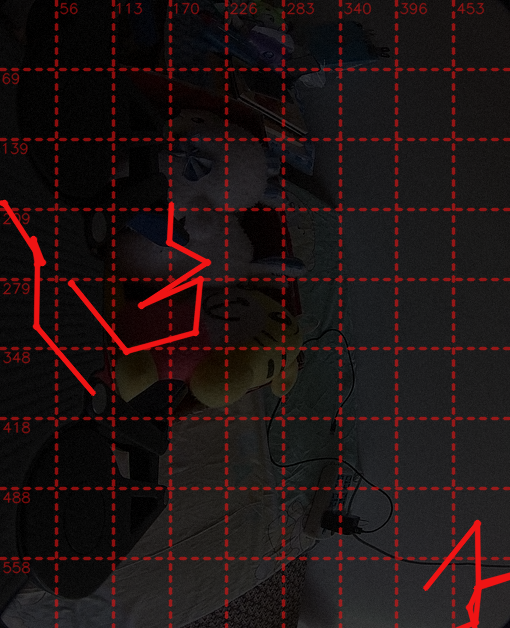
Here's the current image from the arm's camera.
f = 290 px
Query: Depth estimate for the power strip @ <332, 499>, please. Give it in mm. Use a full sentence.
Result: The z-distance from the camera to the power strip @ <332, 499> is 490 mm.
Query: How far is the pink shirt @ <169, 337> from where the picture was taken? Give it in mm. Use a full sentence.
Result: By my estimate, the pink shirt @ <169, 337> is 199 mm from the camera.
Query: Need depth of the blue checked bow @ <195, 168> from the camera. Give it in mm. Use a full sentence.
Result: The distance between the lens and the blue checked bow @ <195, 168> is 182 mm.
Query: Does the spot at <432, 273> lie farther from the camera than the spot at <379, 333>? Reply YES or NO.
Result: NO.
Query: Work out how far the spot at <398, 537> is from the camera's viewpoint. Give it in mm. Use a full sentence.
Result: In this image, the depth of the spot at <398, 537> is roughly 523 mm.
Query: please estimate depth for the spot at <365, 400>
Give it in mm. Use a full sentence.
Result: The camera is separated from the spot at <365, 400> by 624 mm.
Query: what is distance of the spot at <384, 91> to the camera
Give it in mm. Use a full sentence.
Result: Looking through the camera, the spot at <384, 91> is about 532 mm away.
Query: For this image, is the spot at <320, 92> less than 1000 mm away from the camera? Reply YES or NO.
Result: YES.
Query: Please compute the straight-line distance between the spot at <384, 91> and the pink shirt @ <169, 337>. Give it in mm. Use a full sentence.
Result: The real-world distance between the spot at <384, 91> and the pink shirt @ <169, 337> is approximately 792 mm.
